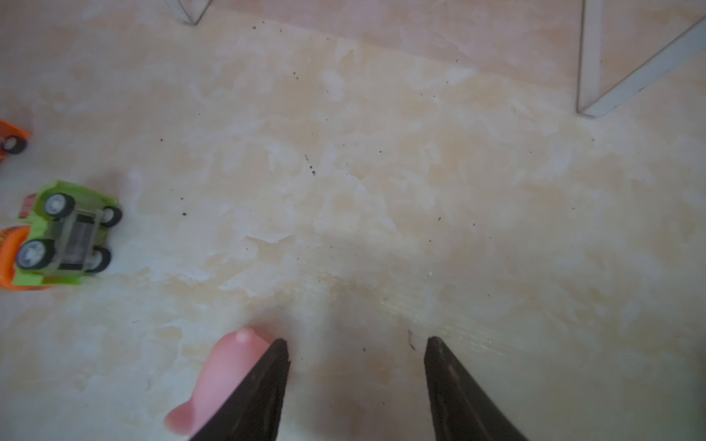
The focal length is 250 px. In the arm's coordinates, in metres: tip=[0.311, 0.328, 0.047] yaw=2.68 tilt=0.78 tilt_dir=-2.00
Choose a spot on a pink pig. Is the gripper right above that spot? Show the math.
Pink pig: pixel (239, 350)
Where the gripper would land: (355, 336)
Offset right in the image ~ -0.050 m
Offset up in the image ~ -0.001 m
Image right, in the arm's axes = (cos(yaw), sin(yaw)) = (cos(2.68), sin(2.68)) = (-0.895, 0.445)
Image up, in the arm's axes = (-sin(yaw), cos(yaw)) = (-0.445, -0.895)
Move = offset right * image right + offset up * image up = -0.050 * (-0.895, 0.445) + (-0.001) * (-0.445, -0.895) = (0.045, -0.021) m
New position = tip + move = (0.311, 0.328) + (0.045, -0.021) = (0.356, 0.307) m
Length of the move = sqrt(0.045**2 + (-0.021)**2) = 0.050 m
Lined up (within 0.02 m)? 0.050 >= 0.02, so no
